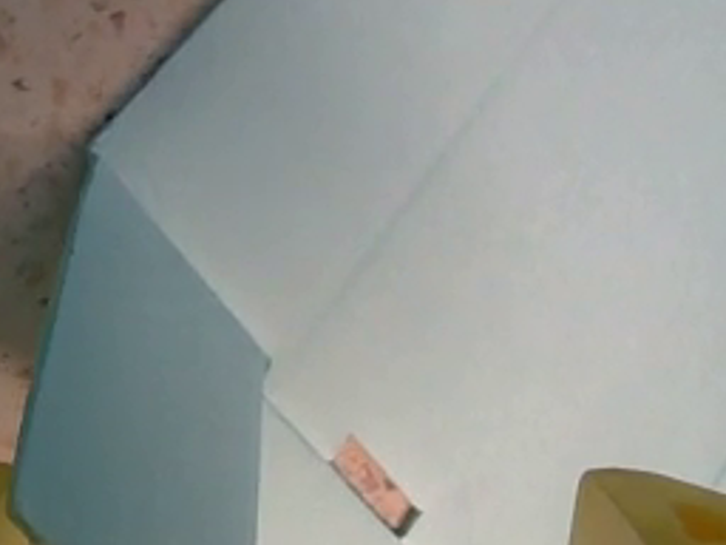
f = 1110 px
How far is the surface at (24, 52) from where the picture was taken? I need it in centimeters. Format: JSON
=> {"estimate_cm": 11.3}
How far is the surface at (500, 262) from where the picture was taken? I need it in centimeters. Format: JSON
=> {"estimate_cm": 17.0}
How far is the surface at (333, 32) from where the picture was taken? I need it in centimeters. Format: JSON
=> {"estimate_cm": 14.1}
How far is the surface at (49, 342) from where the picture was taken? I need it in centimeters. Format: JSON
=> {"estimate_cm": 9.7}
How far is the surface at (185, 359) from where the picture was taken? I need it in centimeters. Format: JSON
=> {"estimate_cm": 12.2}
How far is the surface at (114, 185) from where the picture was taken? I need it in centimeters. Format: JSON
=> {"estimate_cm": 12.2}
